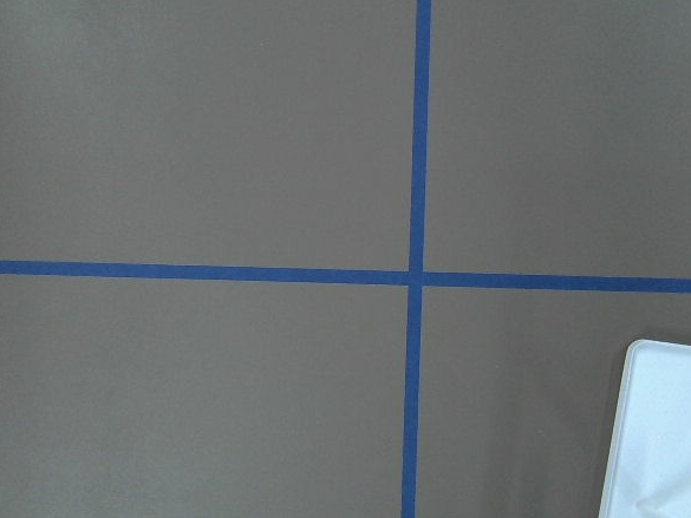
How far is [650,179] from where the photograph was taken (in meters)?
0.373

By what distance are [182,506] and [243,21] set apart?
1.154 ft

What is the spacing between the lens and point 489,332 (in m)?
0.385

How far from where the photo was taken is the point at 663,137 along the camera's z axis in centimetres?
37.2

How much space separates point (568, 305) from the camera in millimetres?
380

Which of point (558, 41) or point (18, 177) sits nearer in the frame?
point (558, 41)

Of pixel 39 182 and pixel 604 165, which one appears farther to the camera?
pixel 39 182

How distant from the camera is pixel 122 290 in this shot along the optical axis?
1.311 ft

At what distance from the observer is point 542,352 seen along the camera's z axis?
383mm

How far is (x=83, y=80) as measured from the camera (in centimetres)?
39.6

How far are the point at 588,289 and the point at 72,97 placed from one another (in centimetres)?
39.0

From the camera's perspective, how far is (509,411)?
38.6 cm

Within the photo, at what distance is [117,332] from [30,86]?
0.188m

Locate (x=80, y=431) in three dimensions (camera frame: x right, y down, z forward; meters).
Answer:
(-0.194, 0.127, 0.406)

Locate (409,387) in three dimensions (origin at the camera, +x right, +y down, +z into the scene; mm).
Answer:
(45, 91, 390)

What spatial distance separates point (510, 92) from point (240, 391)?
0.931 ft

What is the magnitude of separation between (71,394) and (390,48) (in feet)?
1.111

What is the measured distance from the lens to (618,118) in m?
0.373

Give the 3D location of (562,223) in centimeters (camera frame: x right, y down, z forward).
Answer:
(15.1, -2.5, 37.8)

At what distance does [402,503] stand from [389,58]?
1.035 feet

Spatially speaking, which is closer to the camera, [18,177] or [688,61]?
[688,61]
